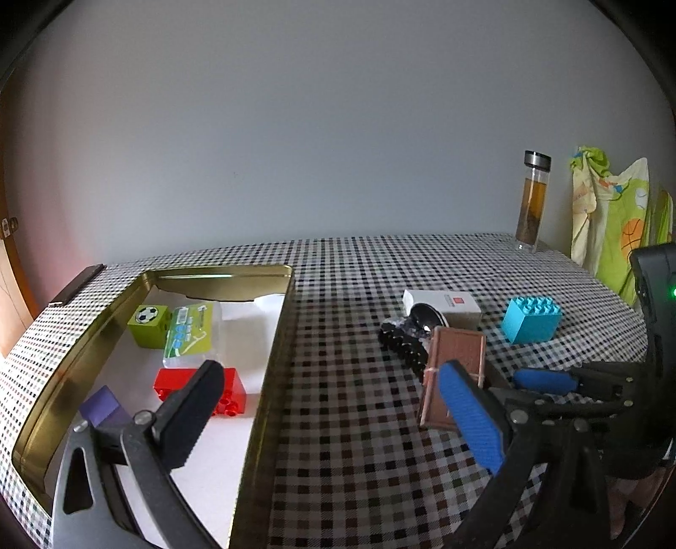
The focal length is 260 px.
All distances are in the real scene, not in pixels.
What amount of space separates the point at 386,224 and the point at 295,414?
403 millimetres

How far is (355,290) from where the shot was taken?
1.025 ft

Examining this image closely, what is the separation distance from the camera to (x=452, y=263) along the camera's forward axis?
37.7 centimetres

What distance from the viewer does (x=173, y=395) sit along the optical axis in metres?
0.073

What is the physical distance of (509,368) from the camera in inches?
7.40

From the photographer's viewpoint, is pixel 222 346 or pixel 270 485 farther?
pixel 222 346

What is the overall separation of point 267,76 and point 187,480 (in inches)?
20.75

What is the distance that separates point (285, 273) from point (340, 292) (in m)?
0.080

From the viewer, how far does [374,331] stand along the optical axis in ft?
0.807

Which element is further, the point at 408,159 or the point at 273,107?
the point at 408,159

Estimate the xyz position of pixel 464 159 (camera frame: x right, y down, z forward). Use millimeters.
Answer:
(268, -258, 421)

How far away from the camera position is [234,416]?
0.158 metres

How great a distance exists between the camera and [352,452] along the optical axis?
0.140 metres

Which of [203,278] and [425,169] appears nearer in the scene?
[203,278]

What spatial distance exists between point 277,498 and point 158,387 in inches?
4.19

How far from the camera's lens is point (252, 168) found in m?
0.406

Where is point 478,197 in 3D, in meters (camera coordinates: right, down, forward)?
(0.318, -0.195, 0.463)
